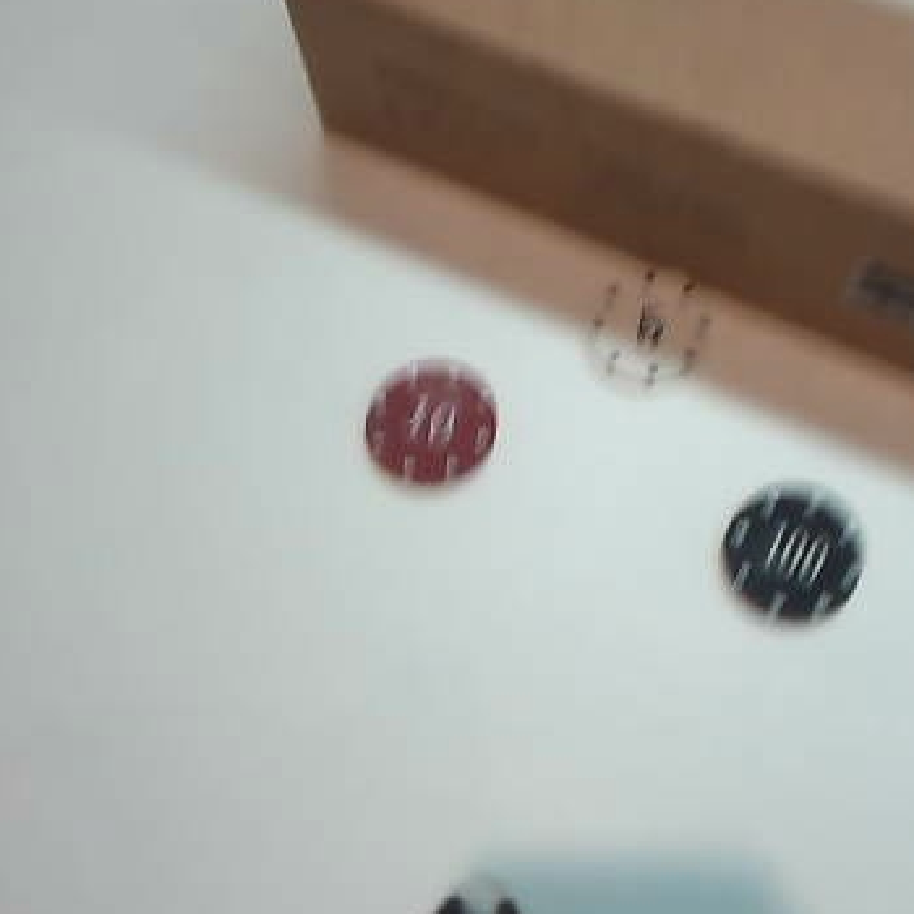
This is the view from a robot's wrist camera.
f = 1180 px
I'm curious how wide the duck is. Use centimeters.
This photo doesn't show any duck.
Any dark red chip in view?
yes
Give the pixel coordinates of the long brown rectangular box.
836,147
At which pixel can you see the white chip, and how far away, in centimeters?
646,327, 35.8 cm
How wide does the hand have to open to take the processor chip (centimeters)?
I can't see the processor chip here.
